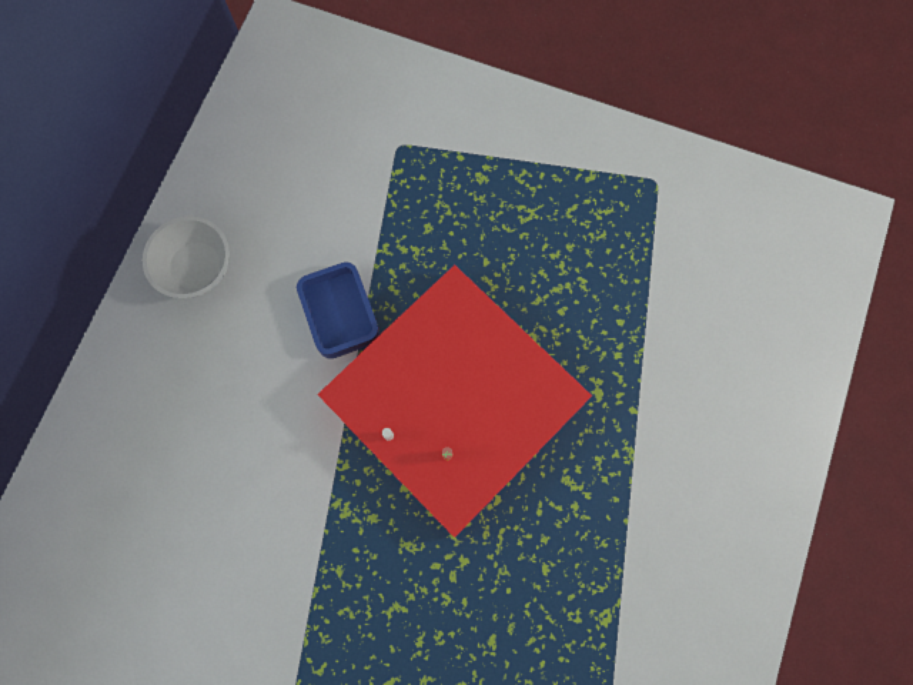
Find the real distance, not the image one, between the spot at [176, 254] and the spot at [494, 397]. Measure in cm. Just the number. 41.4
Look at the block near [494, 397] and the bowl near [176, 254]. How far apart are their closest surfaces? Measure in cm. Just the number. 17.5
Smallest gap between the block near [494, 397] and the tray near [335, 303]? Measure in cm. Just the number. 0.8
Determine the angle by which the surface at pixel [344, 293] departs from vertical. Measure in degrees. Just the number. 90
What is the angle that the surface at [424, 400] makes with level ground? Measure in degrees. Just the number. 0
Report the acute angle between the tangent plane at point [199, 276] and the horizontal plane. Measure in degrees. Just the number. 0
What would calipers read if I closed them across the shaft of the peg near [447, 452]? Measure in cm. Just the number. 1.1
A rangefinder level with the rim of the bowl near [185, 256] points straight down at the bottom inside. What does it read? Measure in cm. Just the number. 2.9
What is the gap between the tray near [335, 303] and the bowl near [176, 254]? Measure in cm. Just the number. 8.0
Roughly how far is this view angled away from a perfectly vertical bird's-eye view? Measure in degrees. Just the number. 14
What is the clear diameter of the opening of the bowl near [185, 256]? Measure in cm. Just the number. 8.9
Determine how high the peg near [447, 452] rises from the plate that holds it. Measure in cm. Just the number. 3.3
